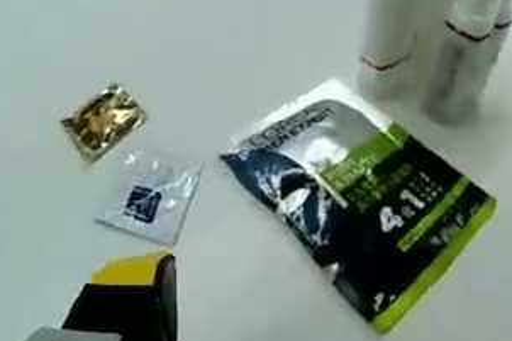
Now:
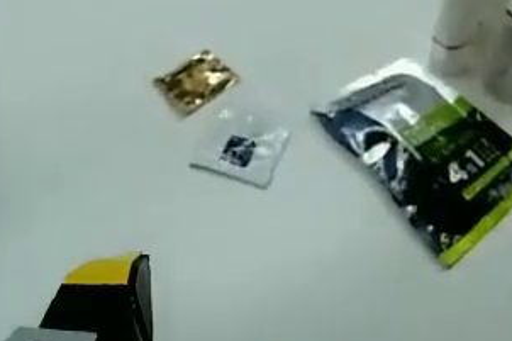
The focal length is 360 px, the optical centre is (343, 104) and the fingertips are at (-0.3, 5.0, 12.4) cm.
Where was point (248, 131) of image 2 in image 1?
[153, 179]
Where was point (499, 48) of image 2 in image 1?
[438, 64]
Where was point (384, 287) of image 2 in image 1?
out of view
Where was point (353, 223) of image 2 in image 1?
[268, 287]
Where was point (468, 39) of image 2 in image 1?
[402, 57]
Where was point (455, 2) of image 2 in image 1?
[384, 15]
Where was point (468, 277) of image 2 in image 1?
out of view
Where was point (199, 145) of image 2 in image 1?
[102, 197]
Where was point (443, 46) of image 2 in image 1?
[372, 66]
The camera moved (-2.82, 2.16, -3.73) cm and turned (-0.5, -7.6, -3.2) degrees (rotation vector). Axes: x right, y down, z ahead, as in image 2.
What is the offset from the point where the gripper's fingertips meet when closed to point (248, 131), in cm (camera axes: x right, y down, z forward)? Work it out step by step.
Match in image 1: (153, 179)
Lens distortion: too large to triangulate
Estimated depth ≈ 26.2 cm
Right of the camera ≈ -7.1 cm
Down from the camera ≈ 2.0 cm
From the fingertips = (right, down, depth) − fingertips = (-7.1, 2.0, 26.2) − (-0.3, 5.0, 12.4) = (-6.8, -3.0, 13.8) cm
Is that point where the fingertips would close? no
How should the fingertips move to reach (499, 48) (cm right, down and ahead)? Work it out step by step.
Match in image 1: (438, 64)
Lens distortion: too large to triangulate
Estimated depth ≈ 27.1 cm
Right of the camera ≈ 12.7 cm
Down from the camera ≈ -4.5 cm
From the fingertips = (right, down, depth) − fingertips = (12.7, -4.5, 27.1) − (-0.3, 5.0, 12.4) = (13.0, -9.5, 14.7) cm
Is that point where the fingertips would close? no
